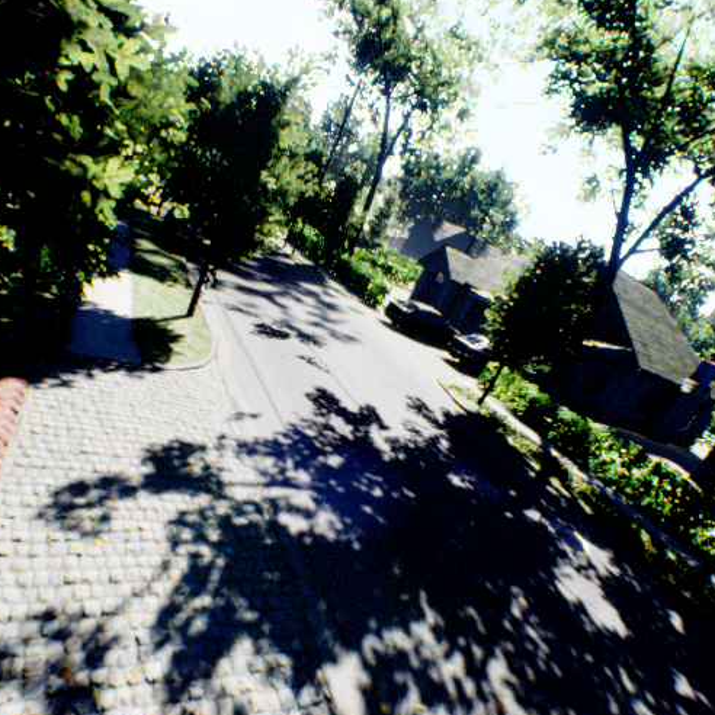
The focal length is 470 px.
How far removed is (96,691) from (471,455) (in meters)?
10.3

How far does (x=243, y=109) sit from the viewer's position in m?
10.6

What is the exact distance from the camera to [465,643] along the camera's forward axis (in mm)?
5852

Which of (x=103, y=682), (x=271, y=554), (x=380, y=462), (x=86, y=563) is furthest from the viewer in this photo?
(x=380, y=462)

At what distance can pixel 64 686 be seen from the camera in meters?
3.36

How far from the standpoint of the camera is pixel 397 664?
5.04 m

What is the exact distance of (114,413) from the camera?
696 cm

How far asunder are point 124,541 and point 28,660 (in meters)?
1.49

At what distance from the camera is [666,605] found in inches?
371

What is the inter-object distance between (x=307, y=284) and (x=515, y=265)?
19.5 meters

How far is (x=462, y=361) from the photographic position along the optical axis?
22.8m

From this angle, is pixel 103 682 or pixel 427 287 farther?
pixel 427 287

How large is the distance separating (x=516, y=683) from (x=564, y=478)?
911cm

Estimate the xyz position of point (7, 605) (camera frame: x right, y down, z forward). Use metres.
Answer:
(-3.06, 2.17, 3.73)

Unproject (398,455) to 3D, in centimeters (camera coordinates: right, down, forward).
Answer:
(90, 222, 1032)

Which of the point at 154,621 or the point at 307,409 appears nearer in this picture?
the point at 154,621

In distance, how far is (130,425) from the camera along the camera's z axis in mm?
6848

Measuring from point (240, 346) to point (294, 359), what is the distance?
1.66 metres

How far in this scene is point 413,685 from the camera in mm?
4884

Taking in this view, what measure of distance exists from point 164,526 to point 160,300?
8777mm

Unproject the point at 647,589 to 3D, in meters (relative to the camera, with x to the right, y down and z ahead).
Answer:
(5.96, 4.82, 9.72)

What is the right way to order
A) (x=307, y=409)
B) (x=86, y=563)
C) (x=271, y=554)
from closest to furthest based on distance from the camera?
(x=86, y=563) → (x=271, y=554) → (x=307, y=409)
